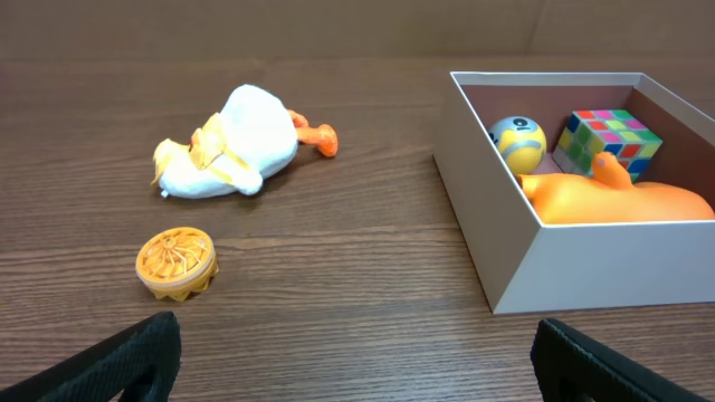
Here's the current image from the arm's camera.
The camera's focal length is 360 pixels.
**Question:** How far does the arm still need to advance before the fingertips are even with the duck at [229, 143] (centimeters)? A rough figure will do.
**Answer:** ~22 cm.

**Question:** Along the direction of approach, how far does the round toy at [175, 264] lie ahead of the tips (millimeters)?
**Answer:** ~134 mm.

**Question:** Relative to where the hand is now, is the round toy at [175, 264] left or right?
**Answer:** Left.

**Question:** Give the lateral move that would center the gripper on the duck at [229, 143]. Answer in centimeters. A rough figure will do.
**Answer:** Left 11 cm.

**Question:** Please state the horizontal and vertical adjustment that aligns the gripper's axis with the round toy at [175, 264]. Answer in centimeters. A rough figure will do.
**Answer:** Left 13 cm and down 8 cm.

